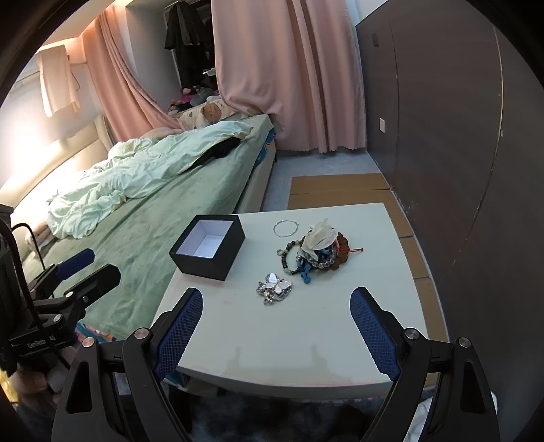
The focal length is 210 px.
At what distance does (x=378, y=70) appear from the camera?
887mm

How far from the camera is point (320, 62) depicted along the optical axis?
1098 millimetres

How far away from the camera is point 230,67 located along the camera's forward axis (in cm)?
117.1

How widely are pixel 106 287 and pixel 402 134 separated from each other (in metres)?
1.214

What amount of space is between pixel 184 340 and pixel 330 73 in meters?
1.682

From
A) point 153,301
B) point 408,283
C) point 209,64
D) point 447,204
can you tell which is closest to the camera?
point 408,283

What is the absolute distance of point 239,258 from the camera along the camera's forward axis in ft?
1.253

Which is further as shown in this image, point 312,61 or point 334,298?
point 312,61

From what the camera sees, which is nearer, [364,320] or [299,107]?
[364,320]

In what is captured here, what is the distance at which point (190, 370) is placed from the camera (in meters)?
0.234

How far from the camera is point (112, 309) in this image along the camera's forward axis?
33.0 cm

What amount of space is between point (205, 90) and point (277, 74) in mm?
1149

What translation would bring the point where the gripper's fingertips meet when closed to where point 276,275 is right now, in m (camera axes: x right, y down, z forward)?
(0.000, 0.030, 0.205)

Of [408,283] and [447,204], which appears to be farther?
[447,204]

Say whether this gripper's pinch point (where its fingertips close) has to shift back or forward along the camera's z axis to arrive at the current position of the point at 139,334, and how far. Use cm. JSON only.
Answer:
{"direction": "back", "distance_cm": 6.4}

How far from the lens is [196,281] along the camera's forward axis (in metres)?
0.355

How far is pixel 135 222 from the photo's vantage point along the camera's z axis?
22.67 inches

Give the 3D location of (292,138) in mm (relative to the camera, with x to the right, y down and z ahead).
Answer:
(144, -786, 1591)

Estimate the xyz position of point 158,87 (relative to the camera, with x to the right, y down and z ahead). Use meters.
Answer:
(-1.244, -1.554, 1.561)

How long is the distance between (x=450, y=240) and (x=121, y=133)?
2.740 meters

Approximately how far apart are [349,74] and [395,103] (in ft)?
1.842

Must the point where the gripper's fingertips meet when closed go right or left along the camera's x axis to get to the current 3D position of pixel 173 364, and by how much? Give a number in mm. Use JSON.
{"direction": "left", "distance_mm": 44}

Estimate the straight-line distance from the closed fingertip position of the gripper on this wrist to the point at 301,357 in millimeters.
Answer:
158

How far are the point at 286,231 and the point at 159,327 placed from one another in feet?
1.153

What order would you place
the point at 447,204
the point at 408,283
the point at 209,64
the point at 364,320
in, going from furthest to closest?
the point at 209,64 → the point at 447,204 → the point at 408,283 → the point at 364,320

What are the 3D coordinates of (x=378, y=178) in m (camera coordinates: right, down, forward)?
(0.697, -0.376, 1.266)

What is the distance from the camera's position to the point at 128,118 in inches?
60.15
